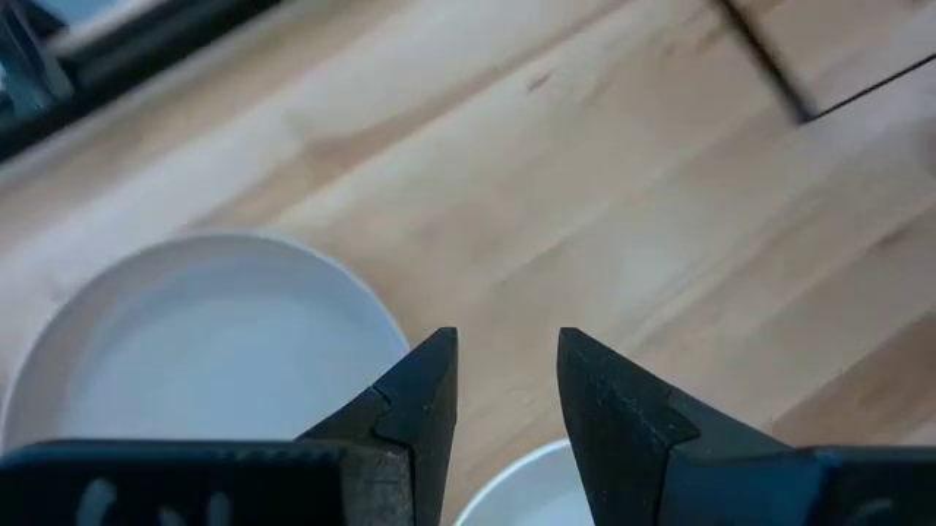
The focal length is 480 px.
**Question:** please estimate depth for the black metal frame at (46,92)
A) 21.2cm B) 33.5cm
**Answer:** A) 21.2cm

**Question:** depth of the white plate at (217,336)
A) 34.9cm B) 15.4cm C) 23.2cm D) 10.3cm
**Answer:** C) 23.2cm

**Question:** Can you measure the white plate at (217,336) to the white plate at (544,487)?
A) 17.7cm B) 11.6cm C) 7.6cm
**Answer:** A) 17.7cm

